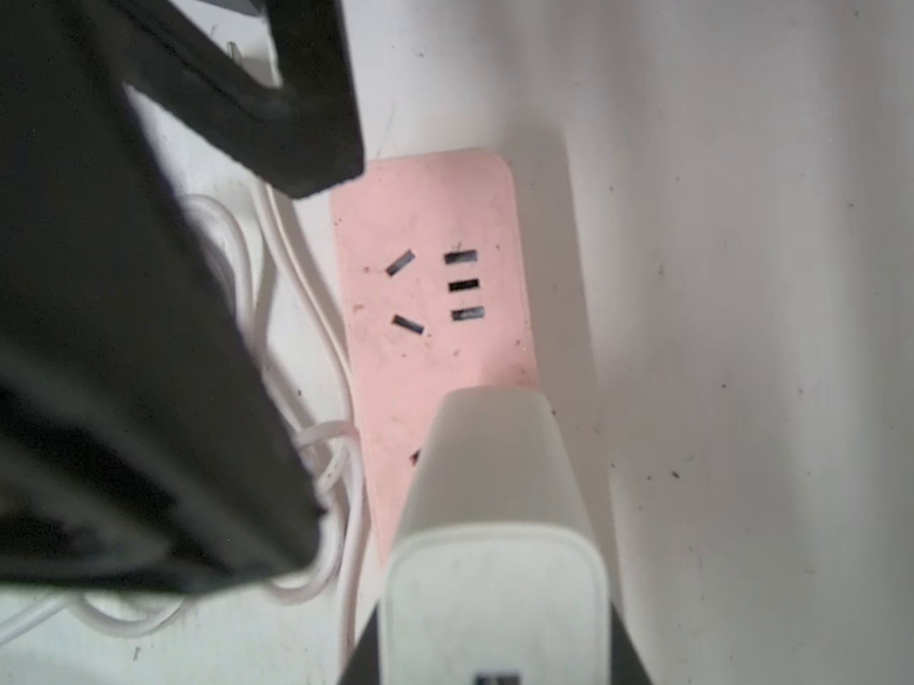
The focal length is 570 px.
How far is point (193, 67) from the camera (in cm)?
8.1
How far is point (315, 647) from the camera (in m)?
0.165
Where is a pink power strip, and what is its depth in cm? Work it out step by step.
Position in the image: (425, 220)
Edges: (352, 365), (532, 343)
Size in pixels = sqrt((532 - 352)**2 + (365 - 343)**2) = 181 px
Actual size ~ 4.3 cm
Depth = focal length * actual size / size in pixels = 570 * 4.3 / 181 = 13.5 cm
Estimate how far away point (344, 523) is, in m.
0.164
